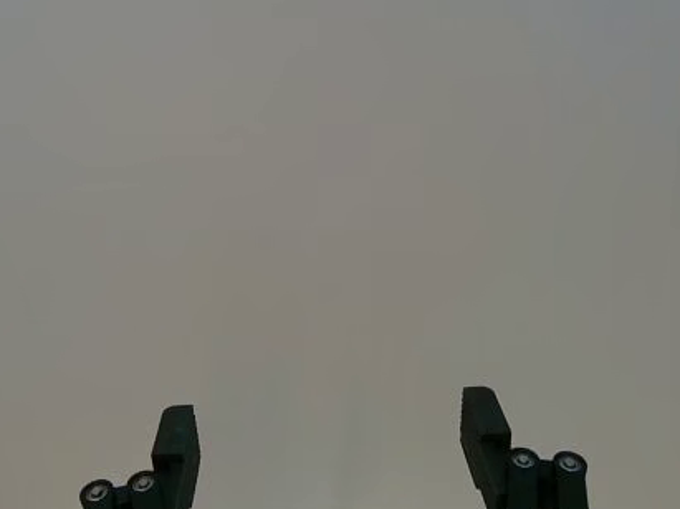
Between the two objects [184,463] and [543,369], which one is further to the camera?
[543,369]

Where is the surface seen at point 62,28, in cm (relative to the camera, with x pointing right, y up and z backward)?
(-13.2, 10.7, -29.7)

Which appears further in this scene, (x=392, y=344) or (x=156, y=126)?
(x=392, y=344)

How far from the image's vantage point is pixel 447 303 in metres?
0.355

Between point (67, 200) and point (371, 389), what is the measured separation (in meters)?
0.189

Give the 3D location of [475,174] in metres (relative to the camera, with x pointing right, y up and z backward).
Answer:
(0.069, 0.042, -0.336)

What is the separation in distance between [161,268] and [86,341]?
5.7 centimetres

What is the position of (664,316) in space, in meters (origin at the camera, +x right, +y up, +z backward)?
(0.179, -0.034, -0.370)

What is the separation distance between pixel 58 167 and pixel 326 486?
228mm

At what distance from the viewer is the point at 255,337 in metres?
0.350

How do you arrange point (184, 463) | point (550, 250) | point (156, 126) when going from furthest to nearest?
point (550, 250) → point (156, 126) → point (184, 463)

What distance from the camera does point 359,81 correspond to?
0.317 metres

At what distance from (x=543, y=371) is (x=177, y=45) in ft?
0.858

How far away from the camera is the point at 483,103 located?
0.326m

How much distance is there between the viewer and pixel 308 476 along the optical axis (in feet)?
1.238

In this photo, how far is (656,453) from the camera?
396 mm

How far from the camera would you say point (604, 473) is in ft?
1.301

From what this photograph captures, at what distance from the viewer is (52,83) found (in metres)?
0.303

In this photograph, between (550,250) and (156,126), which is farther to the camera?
(550,250)

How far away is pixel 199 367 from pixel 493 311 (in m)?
0.161

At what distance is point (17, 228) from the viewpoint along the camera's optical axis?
0.321 metres

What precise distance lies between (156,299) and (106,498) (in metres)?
0.215

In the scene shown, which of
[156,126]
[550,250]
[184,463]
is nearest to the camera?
[184,463]
